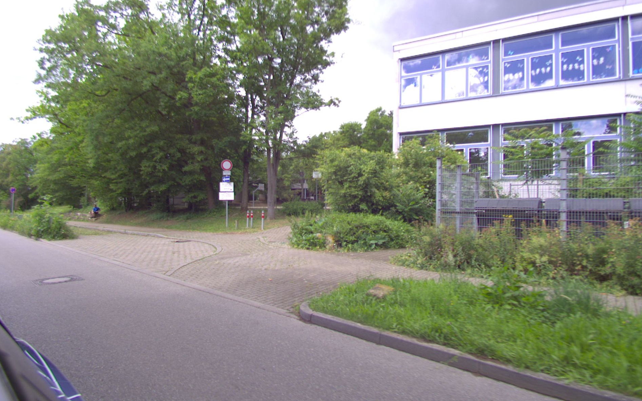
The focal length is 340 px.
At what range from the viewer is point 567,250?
5905 millimetres

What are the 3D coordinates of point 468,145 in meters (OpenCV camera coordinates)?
(7.13, -2.60, 16.50)

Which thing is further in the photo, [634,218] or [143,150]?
[143,150]

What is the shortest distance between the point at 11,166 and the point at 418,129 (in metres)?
80.9

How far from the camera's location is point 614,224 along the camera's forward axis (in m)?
6.37

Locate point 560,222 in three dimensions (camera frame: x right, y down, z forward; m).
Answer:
(4.79, 0.42, 6.87)

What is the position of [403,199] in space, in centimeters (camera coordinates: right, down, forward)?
(305, -2, 1261)

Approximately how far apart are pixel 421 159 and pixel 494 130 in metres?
5.16

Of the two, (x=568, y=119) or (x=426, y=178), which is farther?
(x=568, y=119)

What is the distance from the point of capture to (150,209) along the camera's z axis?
99.3ft

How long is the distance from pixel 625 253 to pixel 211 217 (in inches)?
849

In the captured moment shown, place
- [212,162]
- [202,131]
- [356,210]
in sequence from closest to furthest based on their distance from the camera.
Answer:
[356,210]
[212,162]
[202,131]

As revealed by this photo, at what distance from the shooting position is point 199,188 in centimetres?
2278

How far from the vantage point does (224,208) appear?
979 inches

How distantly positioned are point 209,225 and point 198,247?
883 cm

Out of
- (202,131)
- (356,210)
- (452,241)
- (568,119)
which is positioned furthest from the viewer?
(202,131)

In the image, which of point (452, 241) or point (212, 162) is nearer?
point (452, 241)

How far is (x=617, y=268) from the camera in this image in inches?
219

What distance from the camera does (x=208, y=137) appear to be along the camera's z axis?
22914 mm

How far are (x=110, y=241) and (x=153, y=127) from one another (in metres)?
9.17

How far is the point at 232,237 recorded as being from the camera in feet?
52.1

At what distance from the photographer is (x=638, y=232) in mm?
5239

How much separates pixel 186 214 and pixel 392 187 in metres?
19.2
